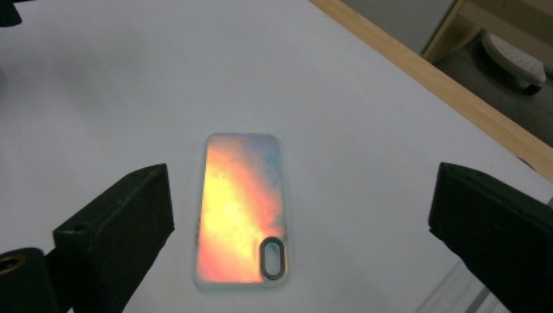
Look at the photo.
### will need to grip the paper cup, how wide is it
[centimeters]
not in view

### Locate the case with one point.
240,210

